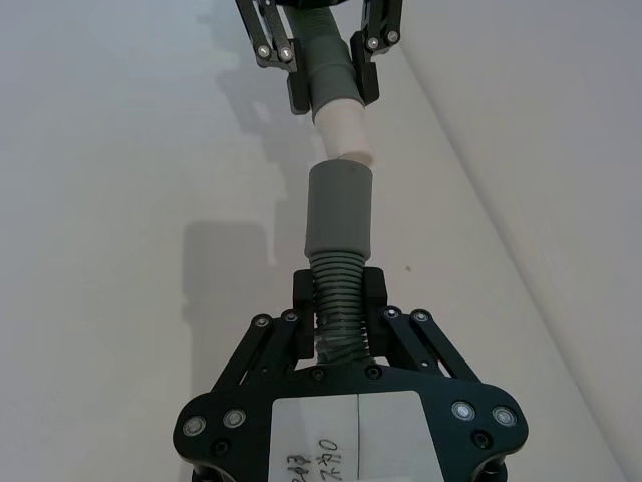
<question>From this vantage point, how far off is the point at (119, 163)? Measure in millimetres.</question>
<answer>282 millimetres.</answer>
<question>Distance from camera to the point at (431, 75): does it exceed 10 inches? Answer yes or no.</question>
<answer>Yes.</answer>
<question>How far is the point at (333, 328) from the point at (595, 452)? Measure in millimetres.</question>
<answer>393 millimetres.</answer>
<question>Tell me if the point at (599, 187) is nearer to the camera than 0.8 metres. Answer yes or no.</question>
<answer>Yes.</answer>
